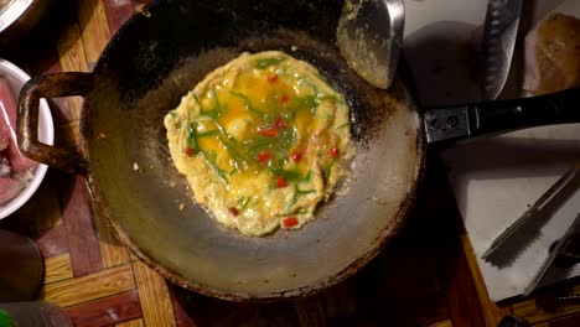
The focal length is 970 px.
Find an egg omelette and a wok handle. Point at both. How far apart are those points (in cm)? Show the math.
Egg omelette: at (260, 143), depth ~ 98.2 cm
Wok handle: at (32, 119), depth ~ 85.4 cm
Difference across the image ~ 19.8 cm
Depth difference = 98.2 - 85.4 = 12.8 cm
Straight-line distance = sqrt(difference across the image**2 + depth difference**2) = sqrt(19.8**2 + 12.8**2) = 23.6 cm
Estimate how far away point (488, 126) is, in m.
0.864
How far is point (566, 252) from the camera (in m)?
0.954
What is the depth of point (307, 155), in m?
0.977
